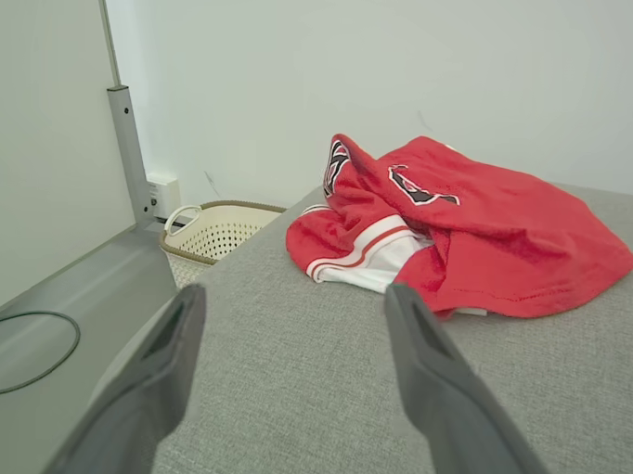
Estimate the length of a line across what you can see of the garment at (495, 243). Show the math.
Actual size ≈ 21.1 cm
Edge pixels: (325, 196), (620, 279)
Size in the image = √((620 − 325)² + (279 − 196)²) = 306 px
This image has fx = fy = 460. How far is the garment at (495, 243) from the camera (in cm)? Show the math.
Depth = focal length × actual size ÷ size in the image = 460 × 21.1 ÷ 306 = 31.7 cm
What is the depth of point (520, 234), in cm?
30.0
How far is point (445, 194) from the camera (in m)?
0.391
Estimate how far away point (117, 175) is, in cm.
93.3
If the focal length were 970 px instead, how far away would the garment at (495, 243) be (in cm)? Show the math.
Depth = focal length × actual size ÷ size in the image = 970 × 21.1 ÷ 306 = 66.9 cm
